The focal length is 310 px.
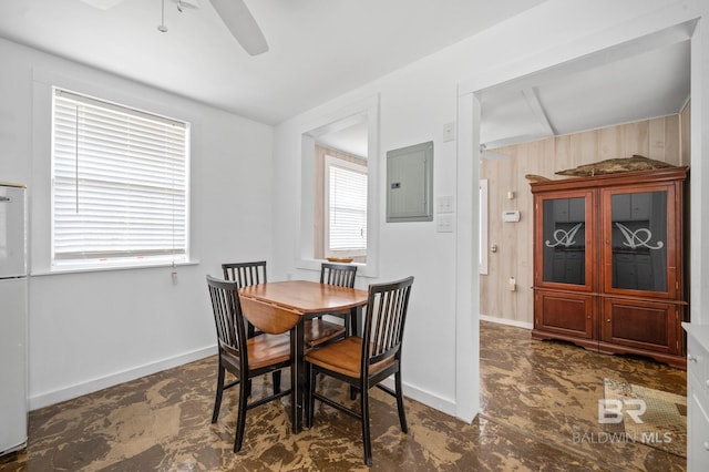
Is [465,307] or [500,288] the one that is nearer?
[465,307]

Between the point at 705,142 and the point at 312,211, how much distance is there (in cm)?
285

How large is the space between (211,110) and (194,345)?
7.47ft

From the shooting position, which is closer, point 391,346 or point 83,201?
point 391,346

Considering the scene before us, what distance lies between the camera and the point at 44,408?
2.13m

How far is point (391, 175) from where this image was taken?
8.04 feet

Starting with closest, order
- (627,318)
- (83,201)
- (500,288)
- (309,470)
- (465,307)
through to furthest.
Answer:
(309,470), (465,307), (83,201), (627,318), (500,288)

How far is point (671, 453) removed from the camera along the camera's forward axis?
5.53ft

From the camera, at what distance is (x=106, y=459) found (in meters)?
1.64

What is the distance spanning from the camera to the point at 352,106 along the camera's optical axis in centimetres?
274

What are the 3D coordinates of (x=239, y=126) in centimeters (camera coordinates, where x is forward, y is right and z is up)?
(333, -122, 116)

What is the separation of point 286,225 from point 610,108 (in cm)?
343

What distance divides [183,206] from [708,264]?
3.52 metres

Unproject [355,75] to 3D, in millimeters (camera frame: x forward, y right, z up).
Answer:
(2504, 4, 1275)

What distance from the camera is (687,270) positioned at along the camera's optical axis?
291 cm

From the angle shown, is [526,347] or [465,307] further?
[526,347]

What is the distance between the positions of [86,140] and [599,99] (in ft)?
14.2

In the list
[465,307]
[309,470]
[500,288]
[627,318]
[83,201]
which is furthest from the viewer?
[500,288]

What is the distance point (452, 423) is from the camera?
197 cm

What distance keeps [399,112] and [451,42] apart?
0.55 m

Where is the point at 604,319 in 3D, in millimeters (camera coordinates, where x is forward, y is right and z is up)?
(3189, 2535, -849)

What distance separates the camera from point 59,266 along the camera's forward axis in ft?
7.51

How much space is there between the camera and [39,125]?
2158 mm
